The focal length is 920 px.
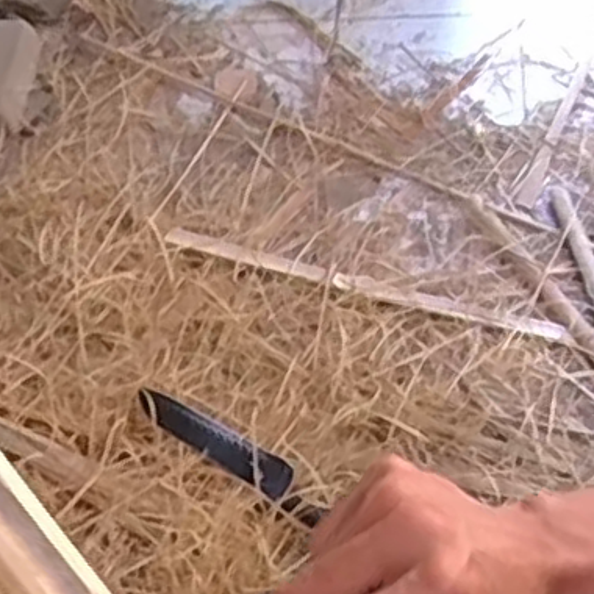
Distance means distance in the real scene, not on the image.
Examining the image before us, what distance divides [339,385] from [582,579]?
0.69m

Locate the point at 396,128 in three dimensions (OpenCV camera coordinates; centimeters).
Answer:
(14.4, -24.2, 132.7)

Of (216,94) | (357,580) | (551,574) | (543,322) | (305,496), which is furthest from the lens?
(216,94)

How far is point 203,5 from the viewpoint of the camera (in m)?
1.54

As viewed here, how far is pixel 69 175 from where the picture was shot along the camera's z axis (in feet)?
4.42

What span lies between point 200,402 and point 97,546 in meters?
0.19

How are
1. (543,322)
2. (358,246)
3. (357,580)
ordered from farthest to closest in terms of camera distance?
1. (358,246)
2. (543,322)
3. (357,580)

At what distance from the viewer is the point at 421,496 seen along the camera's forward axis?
341 mm

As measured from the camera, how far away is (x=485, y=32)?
4.556 ft

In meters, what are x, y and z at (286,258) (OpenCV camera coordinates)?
(-0.012, -0.049, 1.204)

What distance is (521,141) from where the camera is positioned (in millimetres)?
1278

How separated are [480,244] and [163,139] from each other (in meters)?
0.51

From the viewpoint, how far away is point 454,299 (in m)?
1.13

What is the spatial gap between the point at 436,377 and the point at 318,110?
0.50 metres

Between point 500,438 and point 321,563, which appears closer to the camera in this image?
point 321,563

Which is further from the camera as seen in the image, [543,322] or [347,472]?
[543,322]

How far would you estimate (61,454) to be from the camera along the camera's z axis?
100.8cm

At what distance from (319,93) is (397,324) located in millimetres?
436

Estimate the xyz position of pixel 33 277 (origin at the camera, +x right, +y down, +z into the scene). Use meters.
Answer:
(-0.338, -0.025, 1.242)

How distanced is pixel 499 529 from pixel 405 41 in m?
1.18

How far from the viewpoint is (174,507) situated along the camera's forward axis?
925 millimetres

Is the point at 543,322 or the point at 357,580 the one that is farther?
the point at 543,322

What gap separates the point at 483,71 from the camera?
4.476ft
